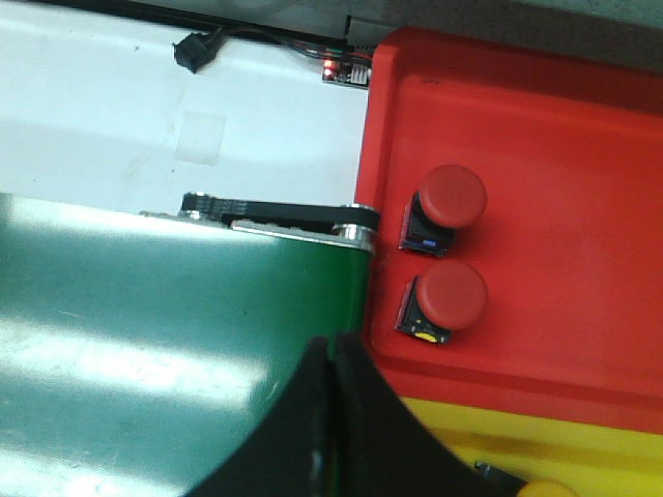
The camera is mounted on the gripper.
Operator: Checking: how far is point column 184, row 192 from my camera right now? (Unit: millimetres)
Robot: It's 356 millimetres away.
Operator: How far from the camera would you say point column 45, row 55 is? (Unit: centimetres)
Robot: Around 38.5 centimetres.
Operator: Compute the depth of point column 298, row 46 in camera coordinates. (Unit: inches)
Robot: Maybe 15.6 inches.
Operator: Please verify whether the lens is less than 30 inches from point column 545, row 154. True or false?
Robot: true
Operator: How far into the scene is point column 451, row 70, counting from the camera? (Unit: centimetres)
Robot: It's about 38.4 centimetres away.
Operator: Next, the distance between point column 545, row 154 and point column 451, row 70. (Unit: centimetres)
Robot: approx 9.5 centimetres
